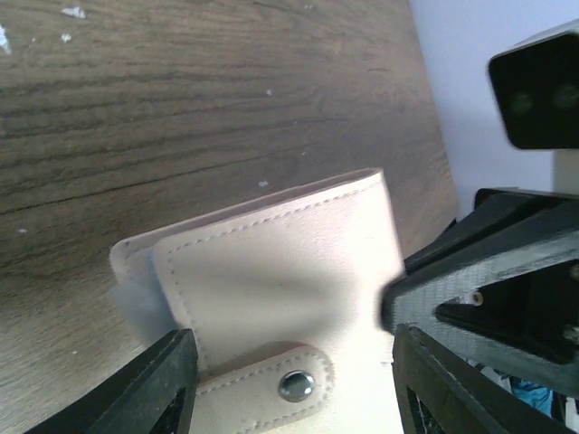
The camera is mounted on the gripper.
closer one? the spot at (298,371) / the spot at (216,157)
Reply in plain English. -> Of the two, the spot at (298,371) and the spot at (216,157), the one nearest the camera is the spot at (298,371).
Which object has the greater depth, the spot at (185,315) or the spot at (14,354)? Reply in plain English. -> Comparing how far the spot at (185,315) and the spot at (14,354) are from the camera, the farther is the spot at (14,354).
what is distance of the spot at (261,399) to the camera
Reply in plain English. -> Looking through the camera, the spot at (261,399) is about 10.4 cm away.
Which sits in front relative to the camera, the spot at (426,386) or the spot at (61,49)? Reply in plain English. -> The spot at (426,386) and the spot at (61,49) differ in depth, and the closer of them is the spot at (426,386).
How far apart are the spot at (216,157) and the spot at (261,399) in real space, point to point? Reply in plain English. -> In the real scene, the spot at (216,157) and the spot at (261,399) are separated by 16.8 cm, point to point.
